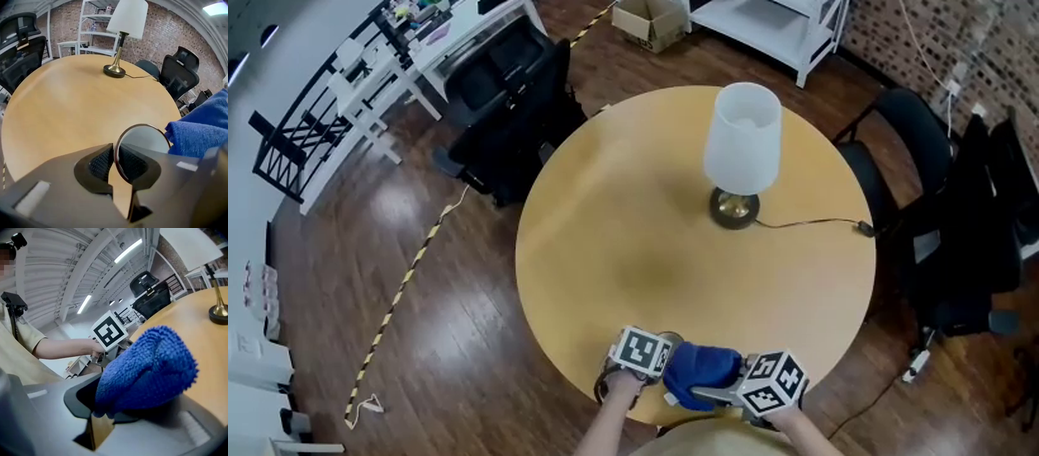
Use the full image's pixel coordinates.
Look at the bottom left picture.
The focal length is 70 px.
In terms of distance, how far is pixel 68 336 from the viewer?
2.844m

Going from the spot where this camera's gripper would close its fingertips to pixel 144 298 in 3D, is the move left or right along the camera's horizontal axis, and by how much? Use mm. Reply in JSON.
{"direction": "right", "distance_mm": 367}

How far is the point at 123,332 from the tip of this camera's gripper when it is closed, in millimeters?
83

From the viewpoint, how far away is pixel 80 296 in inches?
108.67

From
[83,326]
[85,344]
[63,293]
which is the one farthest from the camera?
[83,326]

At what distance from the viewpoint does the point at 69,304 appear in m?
2.139

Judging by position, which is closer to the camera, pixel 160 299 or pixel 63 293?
pixel 160 299

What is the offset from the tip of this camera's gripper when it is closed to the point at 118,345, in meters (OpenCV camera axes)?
(0.024, -0.042, 0.045)

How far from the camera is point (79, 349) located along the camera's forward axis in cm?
19.6

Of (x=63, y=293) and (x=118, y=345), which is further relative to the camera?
(x=63, y=293)

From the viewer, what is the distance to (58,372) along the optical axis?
7.330ft

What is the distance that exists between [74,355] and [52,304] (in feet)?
9.843

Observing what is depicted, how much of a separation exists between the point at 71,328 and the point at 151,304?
352.7 cm

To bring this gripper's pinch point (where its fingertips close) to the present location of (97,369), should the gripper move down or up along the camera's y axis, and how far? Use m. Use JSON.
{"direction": "down", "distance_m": 0.958}

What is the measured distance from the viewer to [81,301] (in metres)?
3.151

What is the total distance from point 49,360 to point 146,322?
360.2 cm

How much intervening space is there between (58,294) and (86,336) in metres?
2.546

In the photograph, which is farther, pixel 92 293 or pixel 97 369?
pixel 92 293

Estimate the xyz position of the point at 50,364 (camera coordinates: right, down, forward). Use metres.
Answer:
(-2.671, 0.996, 2.124)

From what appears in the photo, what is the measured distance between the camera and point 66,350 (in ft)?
0.651

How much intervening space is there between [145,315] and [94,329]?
905 mm

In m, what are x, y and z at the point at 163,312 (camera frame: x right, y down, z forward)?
(0.452, -0.262, 0.502)

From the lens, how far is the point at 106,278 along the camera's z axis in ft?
8.363

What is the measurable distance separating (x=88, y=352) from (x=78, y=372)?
319.2 centimetres

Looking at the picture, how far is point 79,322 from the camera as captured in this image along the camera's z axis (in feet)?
12.066

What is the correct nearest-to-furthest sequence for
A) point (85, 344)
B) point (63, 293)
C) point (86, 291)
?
point (85, 344), point (63, 293), point (86, 291)

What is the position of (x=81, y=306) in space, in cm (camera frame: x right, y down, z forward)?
(-146.8, -164.5, 264.3)
